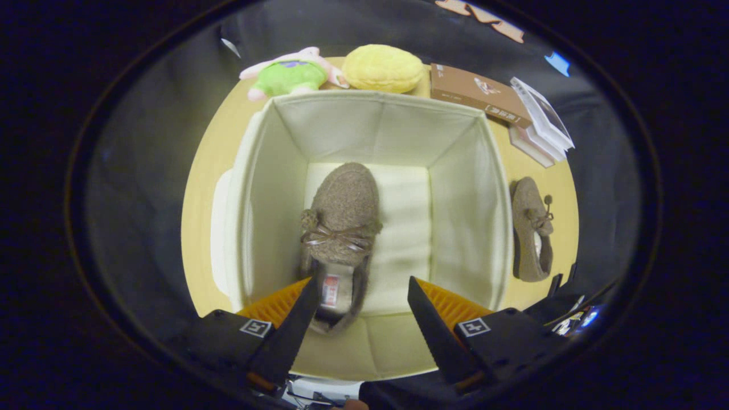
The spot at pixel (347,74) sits 26.4 cm from the camera.
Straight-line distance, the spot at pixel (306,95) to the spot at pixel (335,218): 14.5 cm.
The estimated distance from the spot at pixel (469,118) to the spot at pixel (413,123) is 5.7 cm.
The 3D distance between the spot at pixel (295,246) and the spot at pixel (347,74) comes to 36.1 cm.
